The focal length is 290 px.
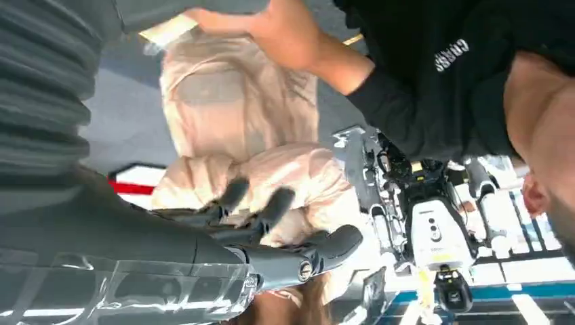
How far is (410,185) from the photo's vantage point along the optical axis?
6.120ft

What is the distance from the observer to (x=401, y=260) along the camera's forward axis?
181.8cm

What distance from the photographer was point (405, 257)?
5.898 ft

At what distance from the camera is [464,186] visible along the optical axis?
70.57 inches

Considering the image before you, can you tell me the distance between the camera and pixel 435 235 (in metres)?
1.66

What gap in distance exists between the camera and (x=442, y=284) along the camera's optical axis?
1719mm

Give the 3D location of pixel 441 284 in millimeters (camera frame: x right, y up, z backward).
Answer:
(911, -712, -1721)

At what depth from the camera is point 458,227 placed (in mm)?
1633

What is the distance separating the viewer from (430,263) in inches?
65.87

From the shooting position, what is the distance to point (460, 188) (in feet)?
5.91
